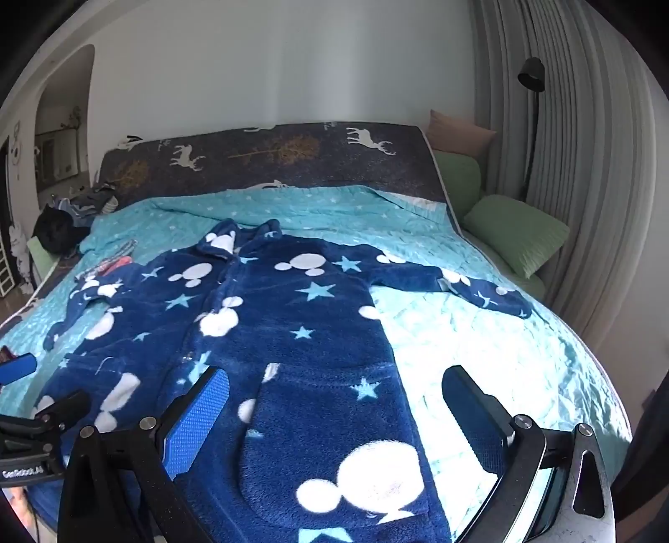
I'm trying to tell which is farther from the camera, the point at x=268, y=293 or the point at x=397, y=128.
1. the point at x=268, y=293 2. the point at x=397, y=128

2

what depth is the point at x=354, y=259 at
1. 45.7 centimeters 2. 29.2 centimeters 3. 18.7 centimeters 4. 71.5 centimeters

1

What distance is the point at x=209, y=146 from the camera at?
1. 110.7 centimeters 2. 75.9 centimeters

1

What's the depth of the point at x=287, y=86 in this frame?
1. 161.4 centimeters 2. 110.9 centimeters 3. 234.9 centimeters 4. 342.0 centimeters

2

The point at x=288, y=104 — depth?
1. 224.0 centimeters 2. 116.4 centimeters

2

From this vantage point, how far off is the point at x=414, y=85?
1. 53.4 centimeters 2. 25.0 centimeters 3. 11.7 centimeters 4. 114.3 centimeters

4

